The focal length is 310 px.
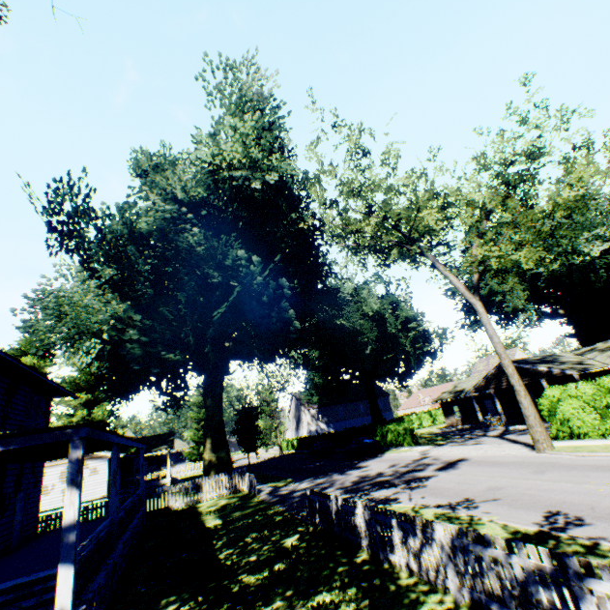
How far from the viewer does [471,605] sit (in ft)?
18.6

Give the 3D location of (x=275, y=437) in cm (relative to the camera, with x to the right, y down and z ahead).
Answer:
(-713, 3242, 7609)

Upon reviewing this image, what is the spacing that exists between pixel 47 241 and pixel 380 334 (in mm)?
43255

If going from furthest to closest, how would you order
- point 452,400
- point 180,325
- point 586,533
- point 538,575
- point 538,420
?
point 452,400, point 180,325, point 538,420, point 586,533, point 538,575

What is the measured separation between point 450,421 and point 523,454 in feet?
86.6

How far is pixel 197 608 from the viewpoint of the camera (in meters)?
7.63

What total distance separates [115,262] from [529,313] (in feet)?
132

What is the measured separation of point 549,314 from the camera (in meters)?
39.6

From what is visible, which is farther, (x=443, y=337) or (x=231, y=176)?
(x=443, y=337)

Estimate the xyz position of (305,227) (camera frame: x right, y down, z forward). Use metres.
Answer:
(0.00, -6.38, 25.42)

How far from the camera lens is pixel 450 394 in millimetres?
40729

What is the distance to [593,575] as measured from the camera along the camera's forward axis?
3.96 metres

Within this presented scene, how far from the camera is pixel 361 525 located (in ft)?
29.5

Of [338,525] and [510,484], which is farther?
[510,484]

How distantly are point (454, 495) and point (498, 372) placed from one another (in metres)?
21.3

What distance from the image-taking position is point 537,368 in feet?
84.7

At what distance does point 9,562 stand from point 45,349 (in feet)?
141

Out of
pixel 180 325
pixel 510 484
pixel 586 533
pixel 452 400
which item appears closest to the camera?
pixel 586 533

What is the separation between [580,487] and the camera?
1038 cm

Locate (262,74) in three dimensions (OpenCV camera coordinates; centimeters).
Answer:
(-318, -1722, 2305)

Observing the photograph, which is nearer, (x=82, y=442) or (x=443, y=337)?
(x=82, y=442)

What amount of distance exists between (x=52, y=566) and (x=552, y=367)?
105ft

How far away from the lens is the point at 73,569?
5860 millimetres
